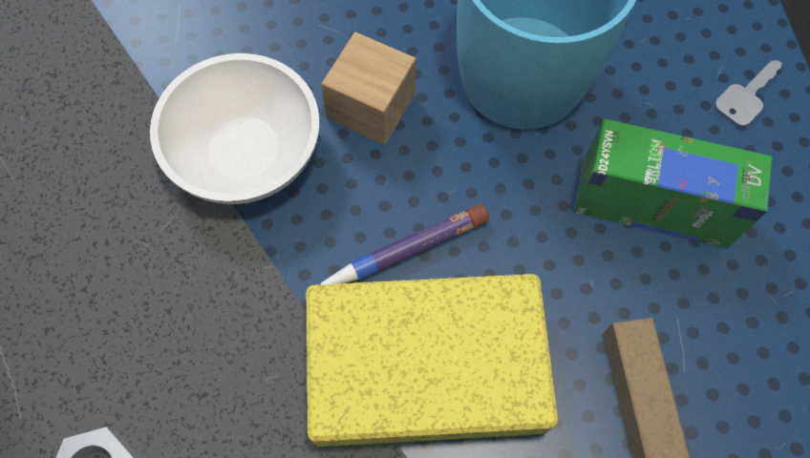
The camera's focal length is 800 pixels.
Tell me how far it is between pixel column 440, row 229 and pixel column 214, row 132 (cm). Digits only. 13.1
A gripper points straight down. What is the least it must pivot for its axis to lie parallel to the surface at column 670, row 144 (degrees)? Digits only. 90
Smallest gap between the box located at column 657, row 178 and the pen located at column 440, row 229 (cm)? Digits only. 4.4
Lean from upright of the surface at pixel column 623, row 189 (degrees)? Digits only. 0
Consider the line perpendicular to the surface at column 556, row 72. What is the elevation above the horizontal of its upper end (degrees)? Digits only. 1
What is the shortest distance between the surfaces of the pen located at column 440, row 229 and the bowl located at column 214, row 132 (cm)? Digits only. 4.8
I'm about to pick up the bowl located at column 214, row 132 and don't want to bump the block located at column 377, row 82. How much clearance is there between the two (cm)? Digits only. 0.5
